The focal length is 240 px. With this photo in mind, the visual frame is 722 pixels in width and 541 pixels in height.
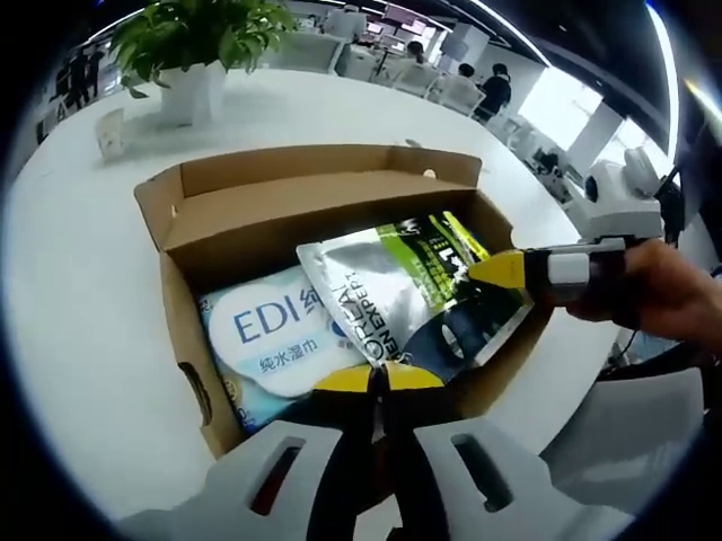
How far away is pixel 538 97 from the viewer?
351.5cm

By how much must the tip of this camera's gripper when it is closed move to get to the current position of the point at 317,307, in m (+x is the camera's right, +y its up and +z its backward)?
(-0.029, 0.024, -0.010)

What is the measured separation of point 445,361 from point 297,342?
0.294 feet

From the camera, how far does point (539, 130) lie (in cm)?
374.0

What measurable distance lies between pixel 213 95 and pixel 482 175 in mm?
626

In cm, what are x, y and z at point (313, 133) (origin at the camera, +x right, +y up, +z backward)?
(-10.5, 22.9, -37.8)

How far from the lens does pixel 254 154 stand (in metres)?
0.23

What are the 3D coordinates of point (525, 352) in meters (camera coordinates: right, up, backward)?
(0.122, -0.072, -0.152)

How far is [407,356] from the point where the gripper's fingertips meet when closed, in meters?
0.03

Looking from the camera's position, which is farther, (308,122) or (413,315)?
(308,122)

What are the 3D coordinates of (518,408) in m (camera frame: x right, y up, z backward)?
(0.169, -0.169, -0.198)

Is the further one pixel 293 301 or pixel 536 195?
pixel 536 195

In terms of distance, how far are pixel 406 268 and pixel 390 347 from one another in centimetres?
5.9

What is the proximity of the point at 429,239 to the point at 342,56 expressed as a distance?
287.0 cm

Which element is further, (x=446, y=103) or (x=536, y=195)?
(x=446, y=103)

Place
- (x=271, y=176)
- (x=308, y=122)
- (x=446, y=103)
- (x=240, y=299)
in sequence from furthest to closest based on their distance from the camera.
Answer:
(x=446, y=103) > (x=308, y=122) > (x=271, y=176) > (x=240, y=299)

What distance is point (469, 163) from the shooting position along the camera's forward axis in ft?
0.82

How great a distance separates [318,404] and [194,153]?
0.38 meters

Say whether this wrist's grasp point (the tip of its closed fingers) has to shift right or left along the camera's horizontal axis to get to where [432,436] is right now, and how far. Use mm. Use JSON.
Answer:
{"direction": "right", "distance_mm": 20}

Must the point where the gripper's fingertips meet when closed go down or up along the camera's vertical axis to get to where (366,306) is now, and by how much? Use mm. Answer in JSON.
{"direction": "up", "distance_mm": 25}

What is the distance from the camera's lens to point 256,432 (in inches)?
3.68

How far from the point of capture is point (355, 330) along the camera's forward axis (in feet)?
0.42

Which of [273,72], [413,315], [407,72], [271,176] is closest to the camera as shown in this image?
[413,315]

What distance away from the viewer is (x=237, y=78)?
51.2 cm

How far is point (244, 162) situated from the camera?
22.3 centimetres

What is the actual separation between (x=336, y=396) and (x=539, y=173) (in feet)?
16.86

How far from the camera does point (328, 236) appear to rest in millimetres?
168
